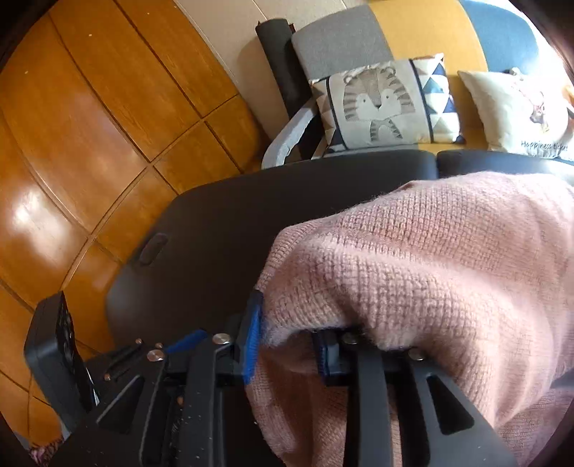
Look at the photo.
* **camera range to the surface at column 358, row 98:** 61 centimeters
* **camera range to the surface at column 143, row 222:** 74 centimeters
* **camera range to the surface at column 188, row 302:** 36 centimeters
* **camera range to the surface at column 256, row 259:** 35 centimeters
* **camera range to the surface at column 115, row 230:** 64 centimeters
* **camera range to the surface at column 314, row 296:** 8 centimeters
